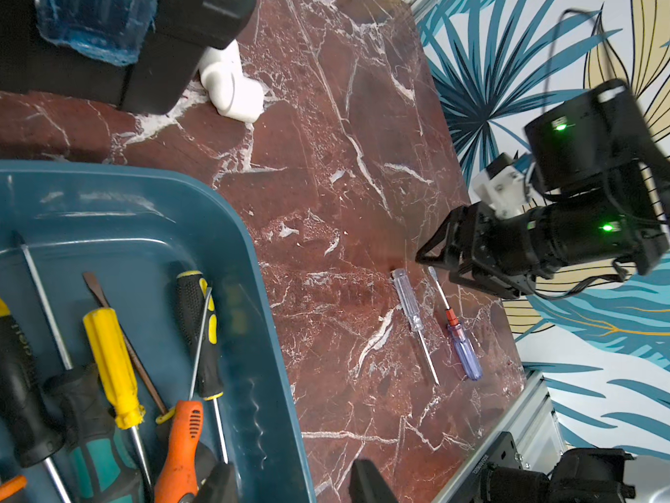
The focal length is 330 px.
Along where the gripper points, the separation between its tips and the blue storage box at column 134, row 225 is 6 inches.
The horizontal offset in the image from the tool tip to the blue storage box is 4 inches left.
